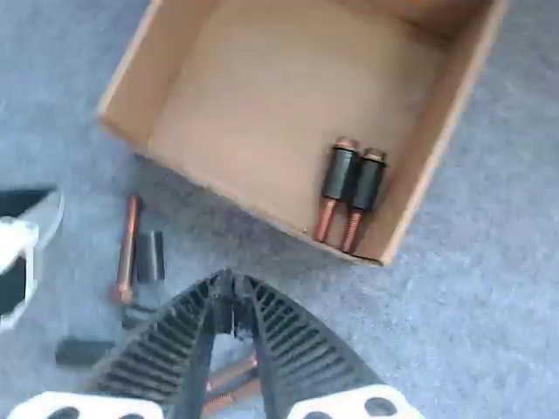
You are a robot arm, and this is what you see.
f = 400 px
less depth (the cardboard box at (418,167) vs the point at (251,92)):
the cardboard box at (418,167)
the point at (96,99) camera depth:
0.309 m
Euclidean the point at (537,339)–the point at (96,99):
0.365 m
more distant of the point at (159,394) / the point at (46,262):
the point at (46,262)
